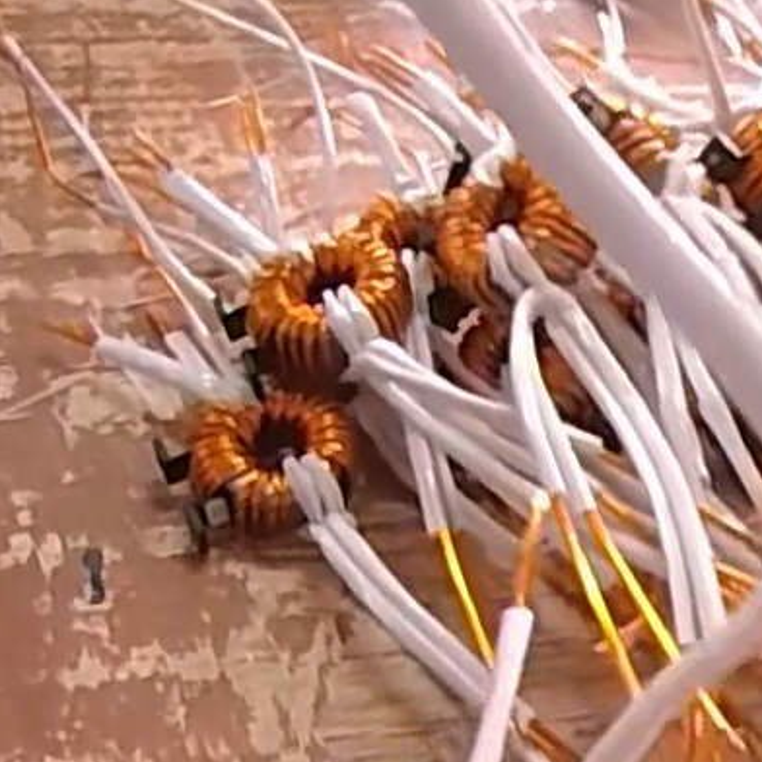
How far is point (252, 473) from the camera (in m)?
0.59
